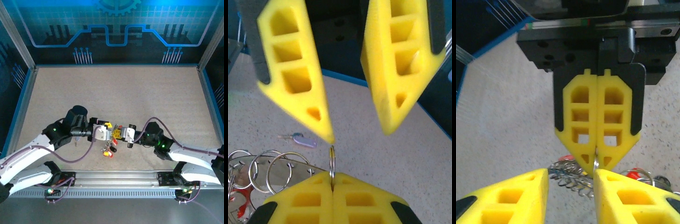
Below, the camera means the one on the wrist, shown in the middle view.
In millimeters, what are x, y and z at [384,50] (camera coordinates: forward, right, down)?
(72, 17, -24)

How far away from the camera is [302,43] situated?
0.070 meters

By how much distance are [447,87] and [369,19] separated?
77.8 centimetres

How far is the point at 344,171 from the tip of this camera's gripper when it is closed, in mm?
256

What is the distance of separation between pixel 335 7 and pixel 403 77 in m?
0.063

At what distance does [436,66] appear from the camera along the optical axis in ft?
0.244

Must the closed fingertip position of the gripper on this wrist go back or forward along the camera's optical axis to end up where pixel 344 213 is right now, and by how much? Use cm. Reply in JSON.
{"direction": "back", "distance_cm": 3.6}

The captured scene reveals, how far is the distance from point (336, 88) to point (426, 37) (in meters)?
0.531

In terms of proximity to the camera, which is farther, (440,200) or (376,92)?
(440,200)

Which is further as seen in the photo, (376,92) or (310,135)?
(310,135)

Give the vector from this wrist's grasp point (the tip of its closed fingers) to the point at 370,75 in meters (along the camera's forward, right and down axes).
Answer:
(0.004, 0.019, -0.055)

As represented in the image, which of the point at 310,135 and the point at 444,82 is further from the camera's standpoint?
the point at 444,82

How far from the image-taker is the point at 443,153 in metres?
0.544

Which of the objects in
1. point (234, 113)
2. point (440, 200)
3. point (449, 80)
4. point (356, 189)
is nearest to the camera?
point (356, 189)

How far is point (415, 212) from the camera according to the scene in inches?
13.02

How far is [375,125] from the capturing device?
1.680ft

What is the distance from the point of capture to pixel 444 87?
75.3cm

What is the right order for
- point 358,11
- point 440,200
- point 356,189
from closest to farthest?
point 356,189 < point 358,11 < point 440,200

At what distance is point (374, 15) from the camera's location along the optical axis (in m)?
0.075

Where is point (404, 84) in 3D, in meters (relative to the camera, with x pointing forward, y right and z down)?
(0.073, 0.025, -0.011)

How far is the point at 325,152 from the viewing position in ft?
1.168

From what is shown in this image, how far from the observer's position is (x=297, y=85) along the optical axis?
0.265 ft

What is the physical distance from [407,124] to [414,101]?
0.555m

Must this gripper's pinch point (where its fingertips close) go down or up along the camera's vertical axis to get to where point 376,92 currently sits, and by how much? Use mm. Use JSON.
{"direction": "up", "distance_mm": 45}

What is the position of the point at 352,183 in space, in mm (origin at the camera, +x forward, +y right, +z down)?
(77, 5, 30)
